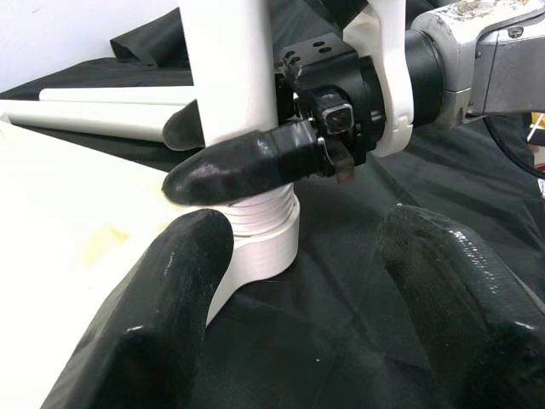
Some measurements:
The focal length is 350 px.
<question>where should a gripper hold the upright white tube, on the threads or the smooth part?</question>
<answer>On the smooth part above the threads</answer>
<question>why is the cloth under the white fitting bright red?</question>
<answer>It isn't red, the cloth under the fitting is black.</answer>
<question>I'd like the distance from the camera to the point located at [265, 239].</question>
<answer>It's roughly 18.7 cm from the lens.</answer>
<question>Depth reading at the spot at pixel [509, 107]?</question>
<answer>Maybe 17.1 cm.</answer>
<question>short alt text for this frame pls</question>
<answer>Robot gripper at a threaded white pipe joint</answer>
